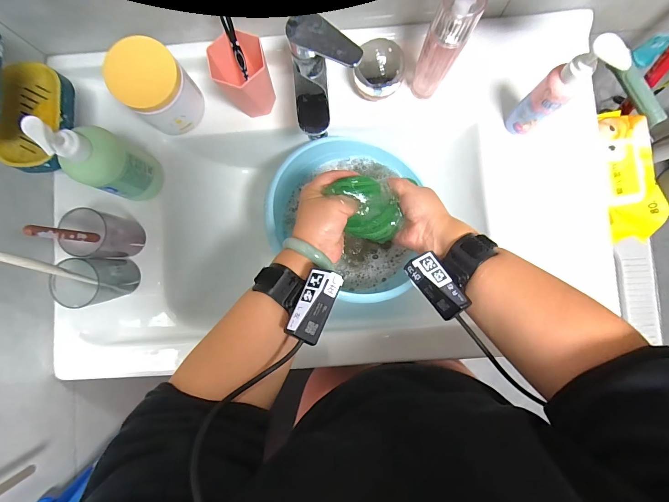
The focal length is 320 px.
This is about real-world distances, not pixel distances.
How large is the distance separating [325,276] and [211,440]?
0.157 meters

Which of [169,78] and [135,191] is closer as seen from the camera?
[169,78]

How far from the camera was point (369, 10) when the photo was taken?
1.479 ft

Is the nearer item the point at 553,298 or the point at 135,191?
the point at 553,298

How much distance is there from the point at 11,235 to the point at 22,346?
0.486 feet

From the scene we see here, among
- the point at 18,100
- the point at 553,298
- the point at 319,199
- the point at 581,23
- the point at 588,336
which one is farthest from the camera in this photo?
the point at 581,23

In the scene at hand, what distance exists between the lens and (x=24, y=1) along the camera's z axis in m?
0.402

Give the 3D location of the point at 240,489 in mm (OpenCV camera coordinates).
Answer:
(-64, 163, 219)

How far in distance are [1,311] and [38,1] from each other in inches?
15.49

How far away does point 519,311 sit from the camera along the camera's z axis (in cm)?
28.8

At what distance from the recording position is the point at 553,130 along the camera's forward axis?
18.26 inches

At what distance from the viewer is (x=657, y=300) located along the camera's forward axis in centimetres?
120.8

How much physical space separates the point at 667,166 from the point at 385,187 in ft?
4.208

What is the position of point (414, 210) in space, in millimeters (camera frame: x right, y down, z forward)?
(96, -49, 387)

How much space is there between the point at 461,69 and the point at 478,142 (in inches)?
4.57

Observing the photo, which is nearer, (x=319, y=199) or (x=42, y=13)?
(x=319, y=199)

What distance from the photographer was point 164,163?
0.502m

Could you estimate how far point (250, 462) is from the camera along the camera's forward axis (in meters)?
0.247

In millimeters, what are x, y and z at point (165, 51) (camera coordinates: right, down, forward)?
(-209, -247, 399)

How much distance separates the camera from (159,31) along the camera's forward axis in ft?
1.427

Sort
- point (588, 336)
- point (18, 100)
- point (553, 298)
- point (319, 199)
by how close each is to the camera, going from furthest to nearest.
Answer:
1. point (18, 100)
2. point (319, 199)
3. point (553, 298)
4. point (588, 336)

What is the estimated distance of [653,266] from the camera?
4.003 ft

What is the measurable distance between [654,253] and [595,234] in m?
1.160
